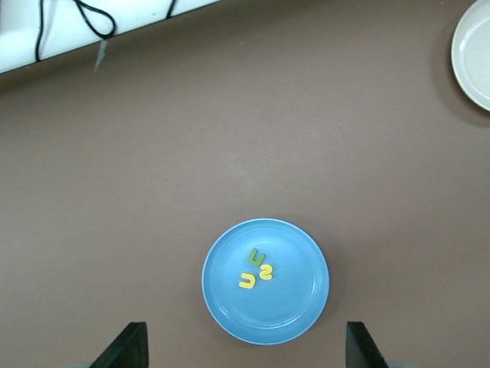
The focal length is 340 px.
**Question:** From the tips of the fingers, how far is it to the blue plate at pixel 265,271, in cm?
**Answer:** Roughly 37.5 cm.

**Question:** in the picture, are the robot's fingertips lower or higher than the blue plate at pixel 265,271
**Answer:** Lower.

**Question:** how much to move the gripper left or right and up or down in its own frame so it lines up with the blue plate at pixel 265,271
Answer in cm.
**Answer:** Right by 0.3 cm, then down by 8.2 cm.

